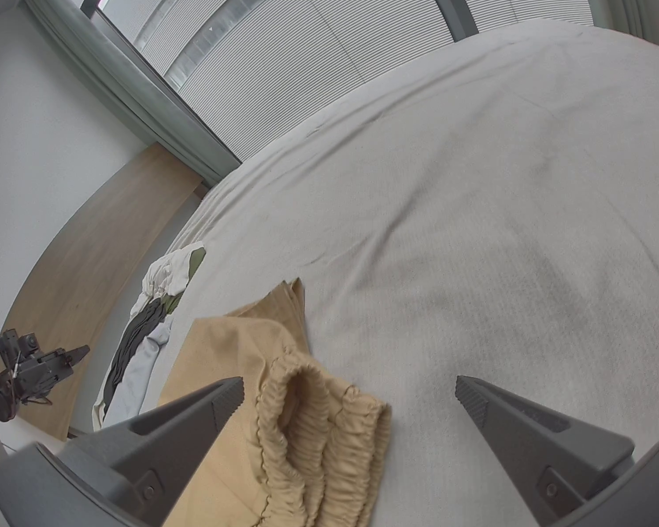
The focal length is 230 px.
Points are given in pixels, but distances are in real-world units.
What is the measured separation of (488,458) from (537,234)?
4.82 inches

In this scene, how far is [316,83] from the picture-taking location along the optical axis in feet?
3.037

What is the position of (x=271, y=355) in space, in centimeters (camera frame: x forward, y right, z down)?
(14.6, -4.0, 6.1)

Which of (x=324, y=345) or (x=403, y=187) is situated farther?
(x=403, y=187)

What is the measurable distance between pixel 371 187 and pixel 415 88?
0.331m

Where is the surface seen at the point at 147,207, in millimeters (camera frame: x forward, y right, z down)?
(968, -923, -281)

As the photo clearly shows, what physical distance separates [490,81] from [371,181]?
0.904ft

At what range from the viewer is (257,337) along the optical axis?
0.526 ft

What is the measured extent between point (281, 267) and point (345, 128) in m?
0.356

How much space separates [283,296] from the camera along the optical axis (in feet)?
0.630

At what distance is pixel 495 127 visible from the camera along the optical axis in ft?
0.589

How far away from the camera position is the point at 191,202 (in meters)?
1.248

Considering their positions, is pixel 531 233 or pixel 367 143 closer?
pixel 531 233

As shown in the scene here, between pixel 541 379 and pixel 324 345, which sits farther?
pixel 324 345

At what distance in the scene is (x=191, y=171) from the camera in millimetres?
1219

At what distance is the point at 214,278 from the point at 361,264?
0.309m

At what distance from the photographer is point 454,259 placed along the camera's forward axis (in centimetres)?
13.2

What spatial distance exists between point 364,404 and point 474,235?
0.400 feet

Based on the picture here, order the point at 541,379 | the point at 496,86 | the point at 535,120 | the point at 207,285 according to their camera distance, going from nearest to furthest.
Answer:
1. the point at 541,379
2. the point at 535,120
3. the point at 496,86
4. the point at 207,285

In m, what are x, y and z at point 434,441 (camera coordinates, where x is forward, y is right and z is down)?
(0.083, 0.048, 0.084)

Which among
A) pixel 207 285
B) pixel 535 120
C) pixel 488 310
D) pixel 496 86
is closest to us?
pixel 488 310

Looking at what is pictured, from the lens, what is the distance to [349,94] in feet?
2.601

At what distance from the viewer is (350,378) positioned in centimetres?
13.2
